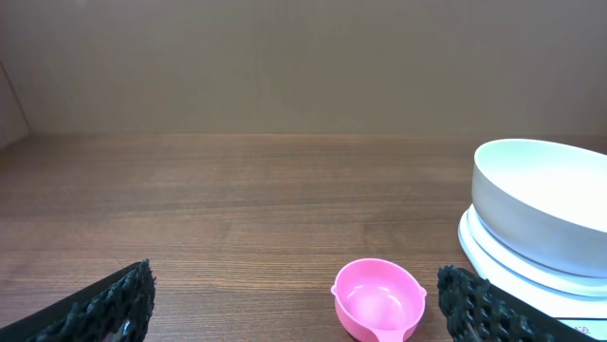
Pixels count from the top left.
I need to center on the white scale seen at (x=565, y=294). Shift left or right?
Right, no doubt.
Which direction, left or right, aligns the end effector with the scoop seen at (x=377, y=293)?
I'm going with right.
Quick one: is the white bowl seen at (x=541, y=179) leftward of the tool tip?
no
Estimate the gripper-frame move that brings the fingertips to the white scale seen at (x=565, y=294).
Move 22.7 cm right, 13.9 cm down and 11.9 cm forward.
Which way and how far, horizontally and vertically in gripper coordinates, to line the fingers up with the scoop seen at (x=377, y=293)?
To line the gripper up with the scoop seen at (x=377, y=293) in its own frame, it should move 6.9 cm right and 15.3 cm down.
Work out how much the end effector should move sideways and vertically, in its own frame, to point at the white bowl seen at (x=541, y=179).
The in-plane displacement from the gripper axis to the white bowl seen at (x=541, y=179) amounts to 27.3 cm right and 8.9 cm down.
